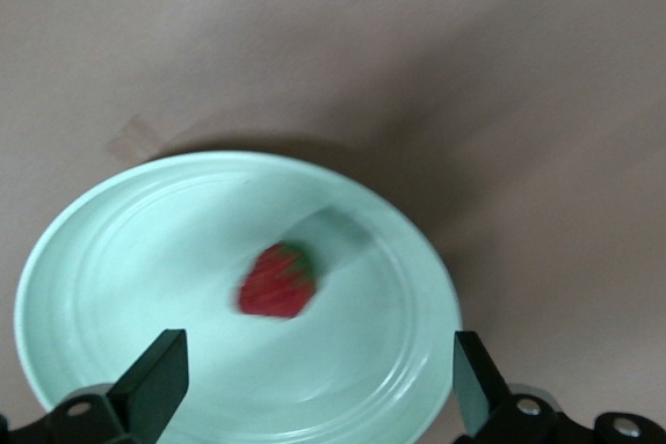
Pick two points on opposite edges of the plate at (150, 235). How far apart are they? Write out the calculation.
Real span ≈ 18.6 cm
Edges: (16, 297), (456, 297)
Apparent span = 456 − 16 = 440 px
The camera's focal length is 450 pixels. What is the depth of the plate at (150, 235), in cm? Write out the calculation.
Distance = focal length × real span ÷ apparent span = 450 × 18.6 ÷ 440 = 19.0 cm
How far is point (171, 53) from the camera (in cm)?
18.1
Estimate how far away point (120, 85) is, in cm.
18.5
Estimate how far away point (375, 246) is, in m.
0.204
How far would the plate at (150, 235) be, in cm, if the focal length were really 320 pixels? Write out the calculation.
Distance = focal length × real span ÷ apparent span = 320 × 18.6 ÷ 440 = 13.5 cm
